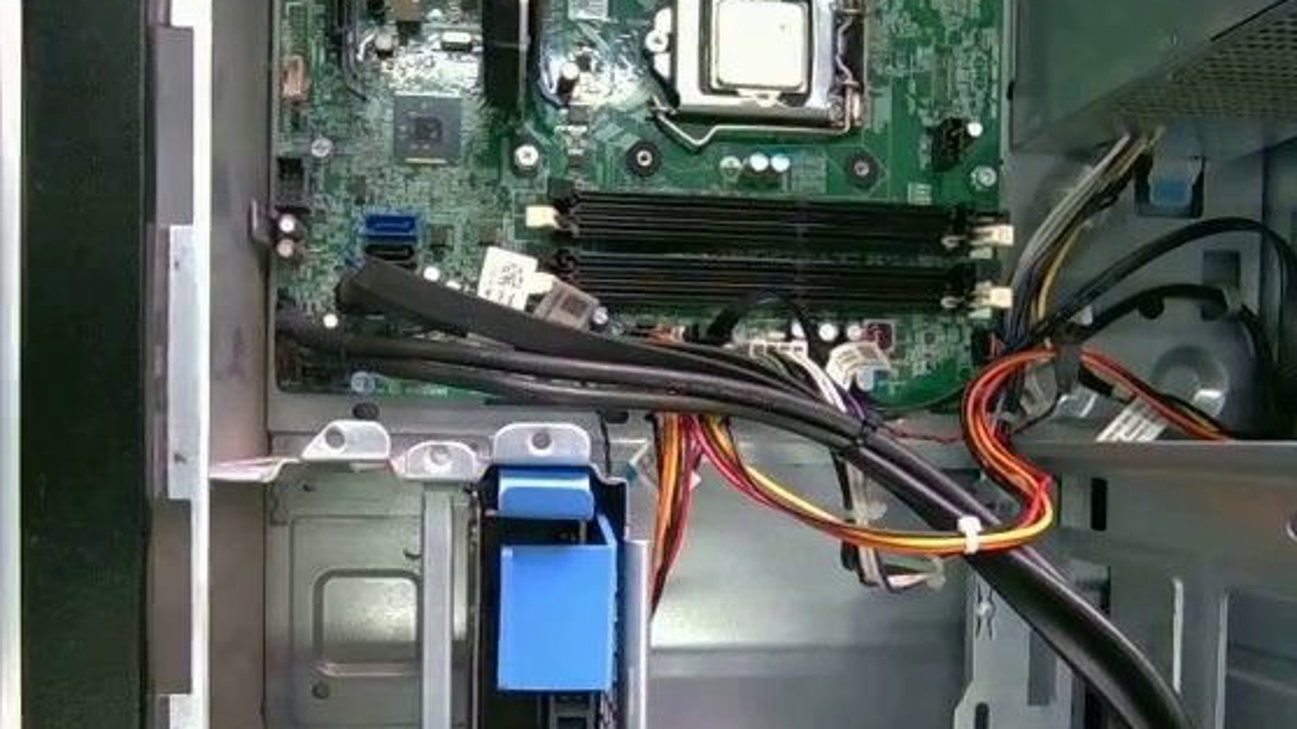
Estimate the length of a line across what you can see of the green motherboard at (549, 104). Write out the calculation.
True size ~ 24.4 cm
Opposite edges: (275, 104), (1000, 104)
Apparent size = 1000 - 275 = 725 px
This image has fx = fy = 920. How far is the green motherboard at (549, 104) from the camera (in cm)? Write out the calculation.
Distance = focal length * true size / apparent size = 920 * 24.4 / 725 = 31.0 cm
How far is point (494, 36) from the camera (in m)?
0.23
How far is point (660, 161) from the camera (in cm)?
30.4
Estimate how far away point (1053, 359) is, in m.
0.28
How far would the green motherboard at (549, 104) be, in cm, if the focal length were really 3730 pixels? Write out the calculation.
Distance = focal length * true size / apparent size = 3730 * 24.4 / 725 = 125.5 cm
